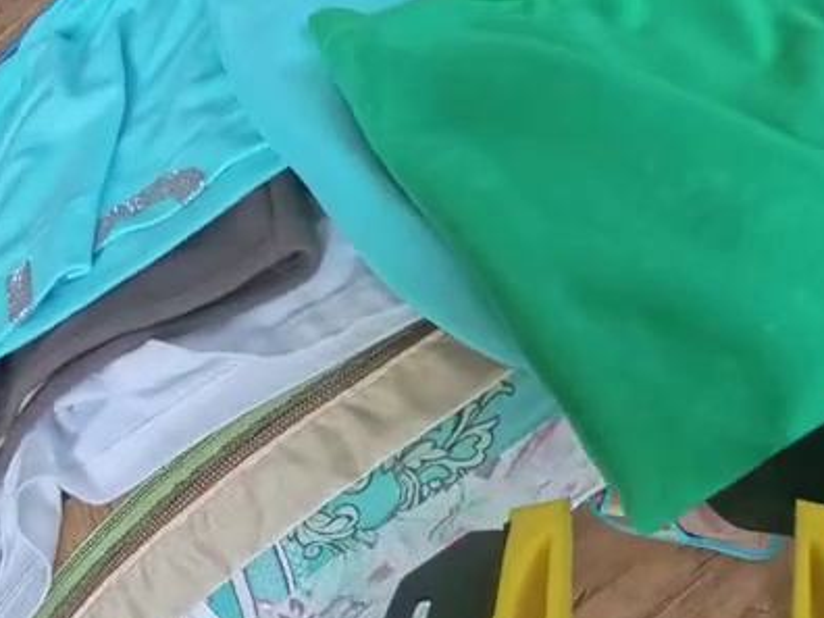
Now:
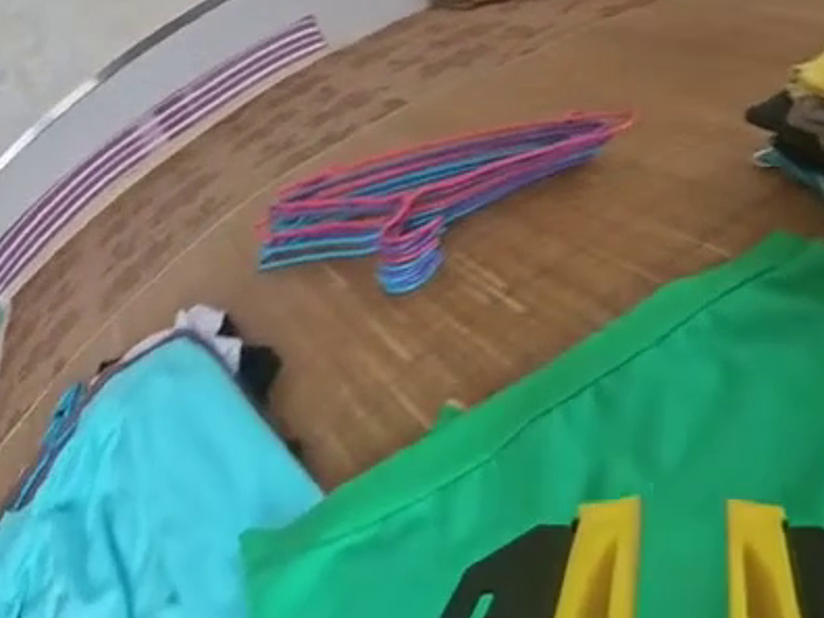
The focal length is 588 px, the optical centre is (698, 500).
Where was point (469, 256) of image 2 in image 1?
out of view
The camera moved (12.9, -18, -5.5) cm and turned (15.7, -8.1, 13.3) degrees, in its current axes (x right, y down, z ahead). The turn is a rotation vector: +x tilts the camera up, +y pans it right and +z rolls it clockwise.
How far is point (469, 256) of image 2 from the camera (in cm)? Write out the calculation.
Same point in image 1: out of view, so can't triangulate
Depth ≈ 57.8 cm
